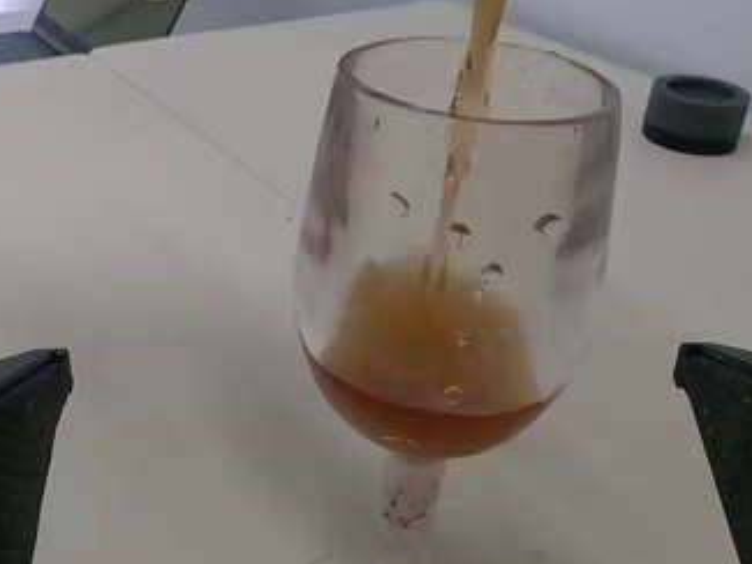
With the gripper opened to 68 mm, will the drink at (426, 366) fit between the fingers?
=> Yep
